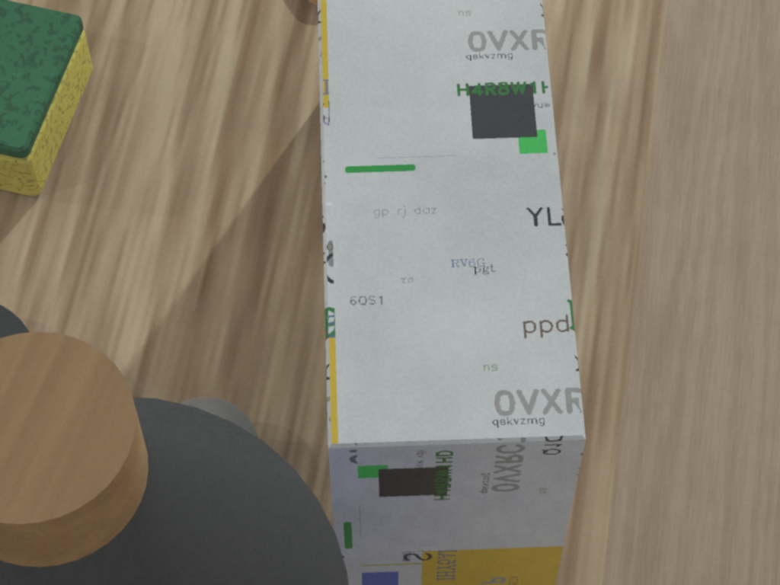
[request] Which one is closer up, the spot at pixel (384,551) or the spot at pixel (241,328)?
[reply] the spot at pixel (384,551)
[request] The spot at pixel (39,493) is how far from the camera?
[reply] 259 mm
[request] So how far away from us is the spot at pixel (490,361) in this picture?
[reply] 454 mm
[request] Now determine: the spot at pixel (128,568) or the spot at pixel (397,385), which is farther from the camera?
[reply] the spot at pixel (397,385)
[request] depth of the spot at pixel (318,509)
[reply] 340 mm
